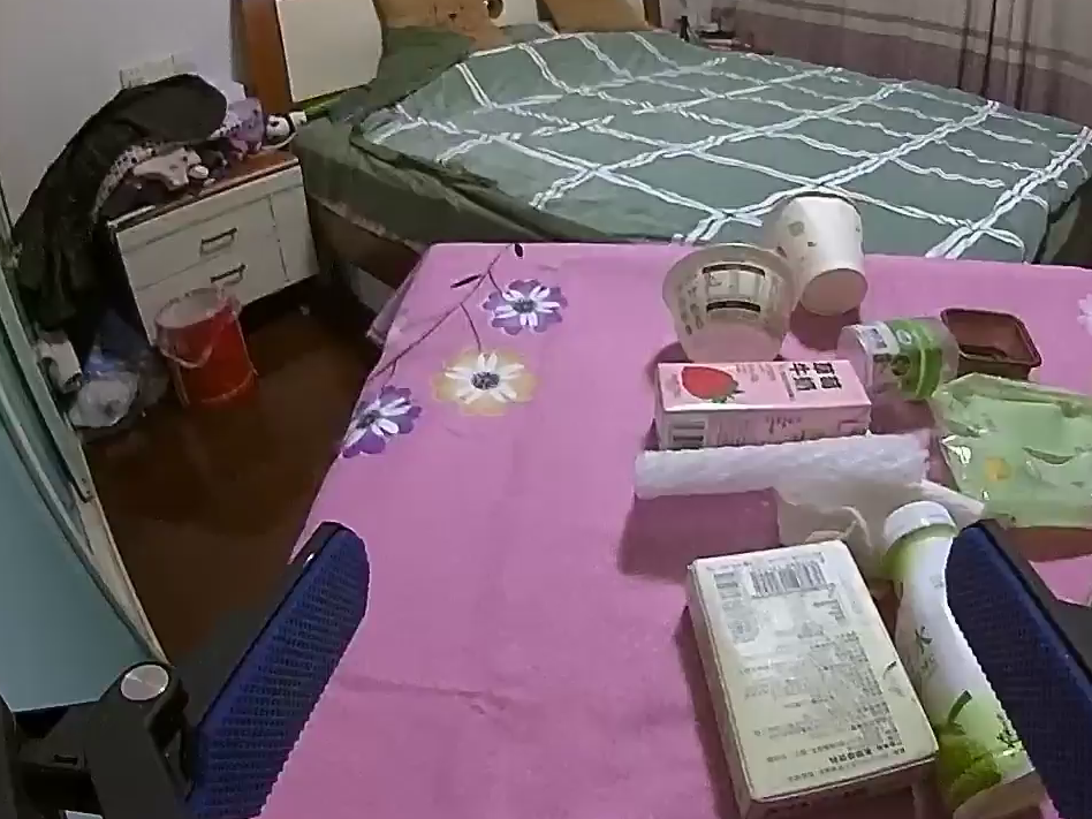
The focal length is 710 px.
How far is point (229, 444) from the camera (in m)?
1.503
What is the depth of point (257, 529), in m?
1.290
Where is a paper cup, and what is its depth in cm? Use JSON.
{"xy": [726, 293], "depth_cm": 44.6}
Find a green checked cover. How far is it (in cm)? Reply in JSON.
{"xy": [624, 131], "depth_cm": 169.7}
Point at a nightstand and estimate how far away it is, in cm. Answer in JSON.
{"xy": [240, 236], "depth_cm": 172.8}
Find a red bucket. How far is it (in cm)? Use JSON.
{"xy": [202, 344], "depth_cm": 152.6}
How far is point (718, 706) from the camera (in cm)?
25.5
